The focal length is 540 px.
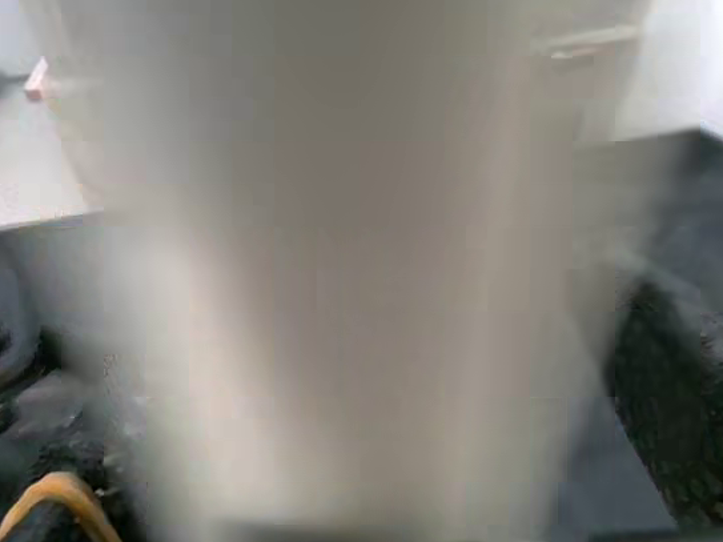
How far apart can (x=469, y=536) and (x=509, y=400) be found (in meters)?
0.020

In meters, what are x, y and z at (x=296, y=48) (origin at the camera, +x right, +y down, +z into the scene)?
(-0.004, -0.015, 0.037)

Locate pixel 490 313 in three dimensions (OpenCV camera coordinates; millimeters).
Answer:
(14, 4, 56)

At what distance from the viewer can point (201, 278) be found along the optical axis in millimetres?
44

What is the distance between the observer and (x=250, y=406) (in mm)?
48

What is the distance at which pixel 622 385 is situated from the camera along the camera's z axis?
0.078m

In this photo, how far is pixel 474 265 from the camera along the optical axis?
0.043 meters

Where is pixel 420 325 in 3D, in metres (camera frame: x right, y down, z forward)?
(0.005, 0.005, 0.044)

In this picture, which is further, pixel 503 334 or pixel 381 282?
pixel 503 334

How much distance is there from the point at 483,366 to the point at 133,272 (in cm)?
3.5

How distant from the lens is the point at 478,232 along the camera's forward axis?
4.3 cm

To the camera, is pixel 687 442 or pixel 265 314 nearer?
pixel 265 314

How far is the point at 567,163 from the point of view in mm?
62

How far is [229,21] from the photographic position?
0.037 meters

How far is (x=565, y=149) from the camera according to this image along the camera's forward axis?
0.060 metres

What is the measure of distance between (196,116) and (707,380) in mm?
64

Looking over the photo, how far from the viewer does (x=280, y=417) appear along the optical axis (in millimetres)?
48

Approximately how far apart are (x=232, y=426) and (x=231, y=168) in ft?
0.077

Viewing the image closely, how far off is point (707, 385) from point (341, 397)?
0.047m

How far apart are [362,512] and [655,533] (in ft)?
0.099
